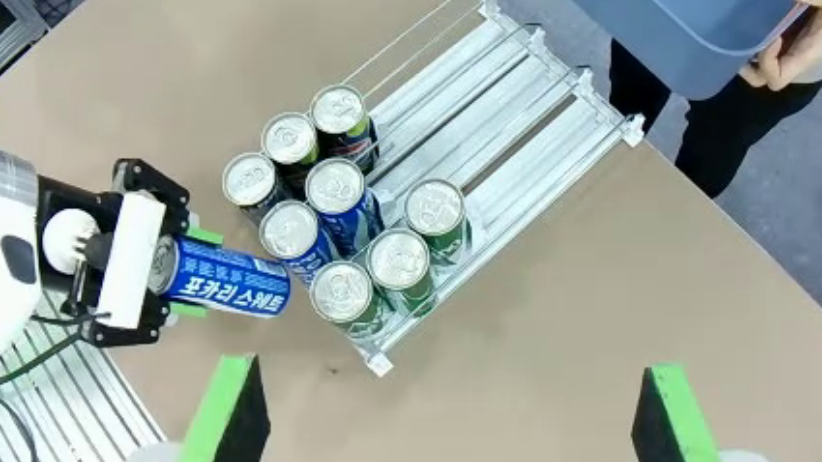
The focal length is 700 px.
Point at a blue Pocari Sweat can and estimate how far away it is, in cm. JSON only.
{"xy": [202, 273], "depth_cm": 51.3}
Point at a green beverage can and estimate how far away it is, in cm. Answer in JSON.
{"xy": [349, 300], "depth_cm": 55.5}
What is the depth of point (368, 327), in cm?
62.0
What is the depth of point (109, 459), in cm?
77.4
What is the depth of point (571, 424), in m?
0.638
